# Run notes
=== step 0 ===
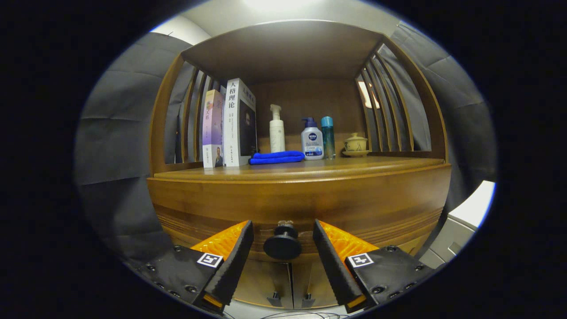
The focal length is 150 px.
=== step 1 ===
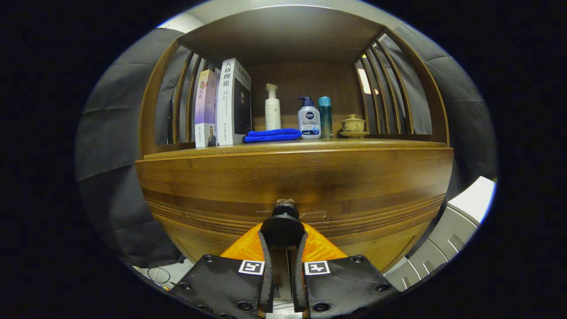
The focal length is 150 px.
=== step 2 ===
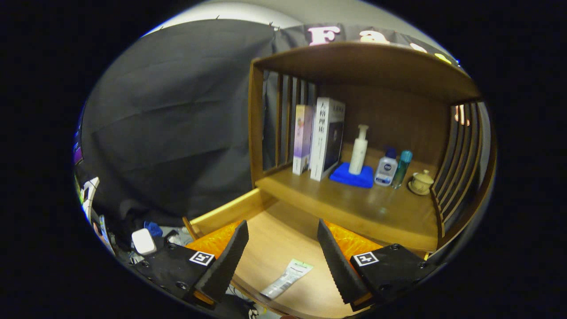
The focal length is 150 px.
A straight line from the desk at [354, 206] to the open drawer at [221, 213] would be 0.317 m long.
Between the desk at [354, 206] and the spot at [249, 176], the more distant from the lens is the spot at [249, 176].
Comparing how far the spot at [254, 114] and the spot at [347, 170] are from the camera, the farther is the spot at [347, 170].
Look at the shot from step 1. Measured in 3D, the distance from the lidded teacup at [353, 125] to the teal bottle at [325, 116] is 0.088 m.
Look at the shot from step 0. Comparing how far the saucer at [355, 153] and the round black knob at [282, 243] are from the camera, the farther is the saucer.
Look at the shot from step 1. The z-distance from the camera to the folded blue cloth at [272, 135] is 0.331 m.
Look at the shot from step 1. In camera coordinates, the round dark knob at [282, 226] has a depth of 0.113 m.
